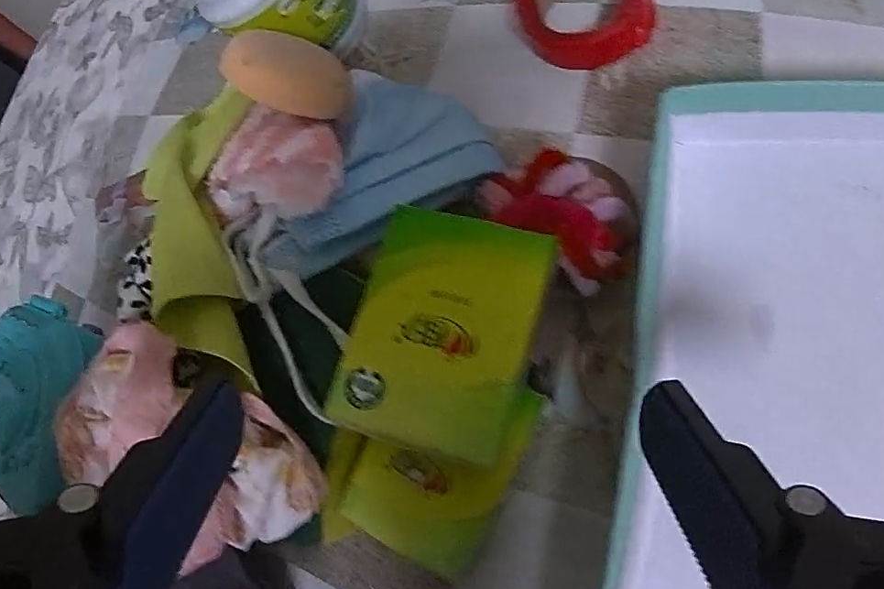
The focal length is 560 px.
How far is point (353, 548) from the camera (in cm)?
17.7
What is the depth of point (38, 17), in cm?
106.5
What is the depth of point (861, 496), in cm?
11.3
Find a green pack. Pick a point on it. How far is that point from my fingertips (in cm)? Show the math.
Where the fingertips would meet: pixel (440, 381), depth ≈ 12.9 cm
Green pack: pixel (433, 359), depth ≈ 13.8 cm
Ahead = object depth − fingertip depth = 13.8 − 12.9 = 0.9 cm
Right of the fingertips ≈ -0.2 cm
Down from the fingertips ≈ -0.3 cm
Straight-line distance = √(ahead² + right² + down²) = √(0.9² + (-0.2)² + (-0.3)²) = 1.0 cm
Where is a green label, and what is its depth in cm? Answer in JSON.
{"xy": [316, 8], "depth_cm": 22.4}
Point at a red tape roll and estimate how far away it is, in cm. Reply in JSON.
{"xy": [601, 45], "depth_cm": 18.8}
